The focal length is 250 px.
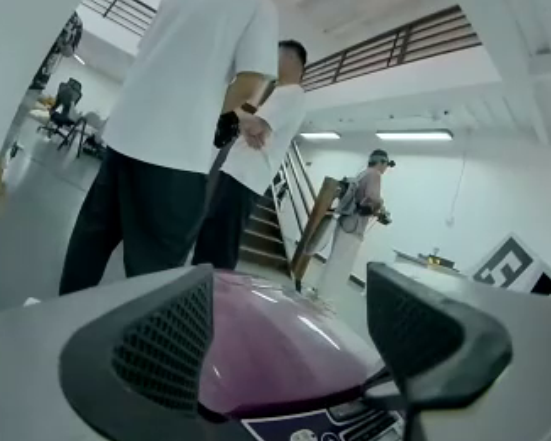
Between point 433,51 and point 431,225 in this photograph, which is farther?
point 431,225

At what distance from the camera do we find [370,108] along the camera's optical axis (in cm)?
305.6

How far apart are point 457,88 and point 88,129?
19.641 ft

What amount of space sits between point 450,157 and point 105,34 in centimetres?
668.7

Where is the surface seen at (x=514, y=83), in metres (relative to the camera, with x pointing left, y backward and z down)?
(-1.927, -1.329, -0.950)

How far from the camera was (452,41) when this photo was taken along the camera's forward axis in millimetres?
1917

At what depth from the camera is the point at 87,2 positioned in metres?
3.297

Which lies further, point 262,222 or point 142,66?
point 262,222

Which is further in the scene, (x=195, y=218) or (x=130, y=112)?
(x=195, y=218)

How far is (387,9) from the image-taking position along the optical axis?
3988mm

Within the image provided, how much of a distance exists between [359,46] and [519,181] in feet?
10.260

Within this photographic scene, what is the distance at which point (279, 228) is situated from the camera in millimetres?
3538

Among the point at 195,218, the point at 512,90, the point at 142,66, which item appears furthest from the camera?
the point at 512,90

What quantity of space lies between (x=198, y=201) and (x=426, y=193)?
327.8 centimetres

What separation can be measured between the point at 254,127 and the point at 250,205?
1.338 ft

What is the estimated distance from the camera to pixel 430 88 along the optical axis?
2029 millimetres

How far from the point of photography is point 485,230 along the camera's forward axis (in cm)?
241.1

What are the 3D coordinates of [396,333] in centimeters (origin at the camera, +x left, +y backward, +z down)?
(-3.9, -8.2, 4.0)

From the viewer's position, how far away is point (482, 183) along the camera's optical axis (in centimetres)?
250.9

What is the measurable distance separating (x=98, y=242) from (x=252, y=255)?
230.3cm

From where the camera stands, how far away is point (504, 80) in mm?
1356

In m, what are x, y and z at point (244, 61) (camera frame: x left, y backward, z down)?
(0.105, -0.676, -0.482)

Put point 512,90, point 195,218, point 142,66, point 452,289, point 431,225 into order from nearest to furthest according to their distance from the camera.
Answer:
point 452,289 < point 142,66 < point 195,218 < point 512,90 < point 431,225
